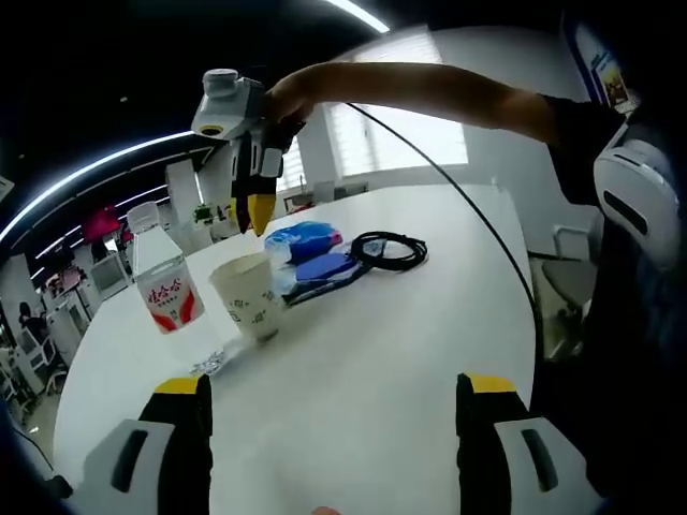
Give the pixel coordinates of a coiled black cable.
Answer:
[389,249]

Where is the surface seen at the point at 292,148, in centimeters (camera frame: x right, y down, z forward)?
(-75.9, -197.3, 322.9)

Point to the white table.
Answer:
[407,323]

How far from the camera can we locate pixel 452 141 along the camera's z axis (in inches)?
70.63

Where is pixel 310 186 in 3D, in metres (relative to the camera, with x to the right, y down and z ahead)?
(-0.443, -1.298, 3.287)

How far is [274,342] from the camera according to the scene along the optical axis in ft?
0.747

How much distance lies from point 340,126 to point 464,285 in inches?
116.41

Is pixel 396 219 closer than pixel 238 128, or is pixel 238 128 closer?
pixel 238 128

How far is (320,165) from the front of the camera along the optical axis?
117.60 inches

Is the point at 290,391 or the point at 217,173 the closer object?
the point at 290,391

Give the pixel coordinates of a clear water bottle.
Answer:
(161, 291)

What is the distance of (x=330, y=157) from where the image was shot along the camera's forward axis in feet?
9.228

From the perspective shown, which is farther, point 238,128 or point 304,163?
point 304,163

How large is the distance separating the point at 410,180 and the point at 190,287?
2.505 meters

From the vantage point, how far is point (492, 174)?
1.659 meters

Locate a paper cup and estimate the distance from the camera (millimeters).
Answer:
(247, 295), 211 millimeters

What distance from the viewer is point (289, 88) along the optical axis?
0.185 meters

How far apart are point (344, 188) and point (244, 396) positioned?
250.6cm

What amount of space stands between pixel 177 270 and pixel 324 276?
214mm

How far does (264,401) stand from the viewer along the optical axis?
0.155 metres

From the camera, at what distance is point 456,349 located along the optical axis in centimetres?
16.9
